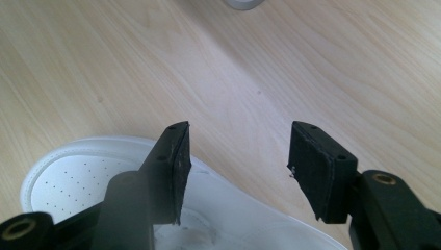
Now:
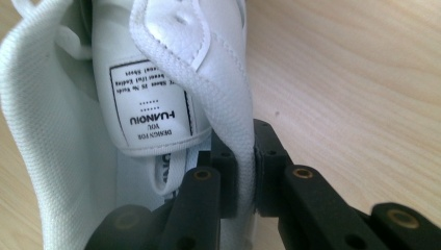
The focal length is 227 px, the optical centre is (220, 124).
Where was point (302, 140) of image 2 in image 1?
[272, 117]
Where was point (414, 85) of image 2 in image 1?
[369, 99]
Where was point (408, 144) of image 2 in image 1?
[353, 142]
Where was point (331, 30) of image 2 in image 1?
[317, 42]
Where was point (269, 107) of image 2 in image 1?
[254, 86]
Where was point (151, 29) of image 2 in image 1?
out of view
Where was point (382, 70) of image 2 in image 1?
[348, 81]
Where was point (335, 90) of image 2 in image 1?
[308, 86]
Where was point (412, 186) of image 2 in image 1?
hidden
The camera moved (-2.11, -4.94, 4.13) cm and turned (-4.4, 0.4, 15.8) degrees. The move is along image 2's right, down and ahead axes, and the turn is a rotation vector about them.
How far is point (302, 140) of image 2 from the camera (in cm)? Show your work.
Same point in image 1: (272, 117)
Lens distortion: small
With the camera's turn undone = (272, 117) rotated by (4.4, -0.4, -15.8) degrees = (264, 86)
Shift in y = 86 - 140 = -54 px
Pixels from centre = 86 - 124 = -38 px
Depth = (focal length * move down - pixels from centre * move ahead) / shift = (227 * (-4.94) - (-38) * 4.13) / (-54) = (-1121.38 - (-156.94)) / (-54) = -964.44 / (-54) = 17.9 cm
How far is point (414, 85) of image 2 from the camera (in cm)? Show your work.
Same point in image 1: (369, 99)
Lens distortion: small
With the camera's turn undone = (369, 99) rotated by (4.4, -0.4, -15.8) degrees = (354, 41)
Shift in x = 354 - 414 = -60 px
Pixels from centre = 354 - 220 = 134 px
Depth = (focal length * move right - pixels from centre * move ahead) / shift = (227 * (-2.11) - 134 * 4.13) / (-60) = (-478.97 - 553.42) / (-60) = -1032.39 / (-60) = 17.2 cm
